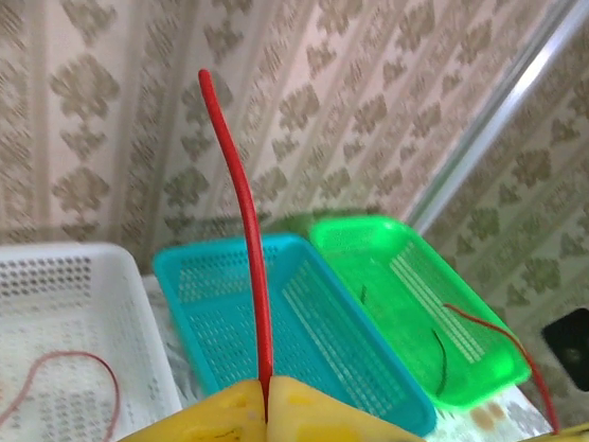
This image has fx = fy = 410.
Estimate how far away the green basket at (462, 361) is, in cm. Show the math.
Real size ≈ 36.9 cm
Edges: (358, 218), (492, 394)
Size in pixels = √((492 − 358)² + (394 − 218)²) = 221 px
Distance from the camera = focal length × real size ÷ size in pixels = 410 × 36.9 ÷ 221 = 68.5 cm
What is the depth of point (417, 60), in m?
0.61
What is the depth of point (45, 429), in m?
0.45
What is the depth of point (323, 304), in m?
0.64
